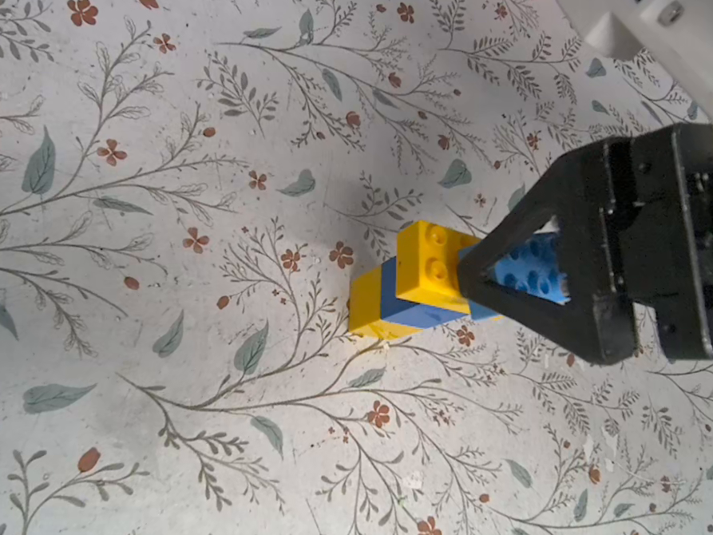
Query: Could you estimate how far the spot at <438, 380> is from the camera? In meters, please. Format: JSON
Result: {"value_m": 0.356}
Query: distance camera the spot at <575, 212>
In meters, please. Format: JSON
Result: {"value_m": 0.177}
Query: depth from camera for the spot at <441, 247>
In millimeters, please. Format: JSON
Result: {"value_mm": 250}
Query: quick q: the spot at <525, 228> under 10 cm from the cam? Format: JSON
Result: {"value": false}
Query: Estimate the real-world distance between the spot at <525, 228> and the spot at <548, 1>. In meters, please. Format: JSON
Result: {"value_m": 0.406}
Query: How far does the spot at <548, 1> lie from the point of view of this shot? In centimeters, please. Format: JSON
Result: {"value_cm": 52.8}
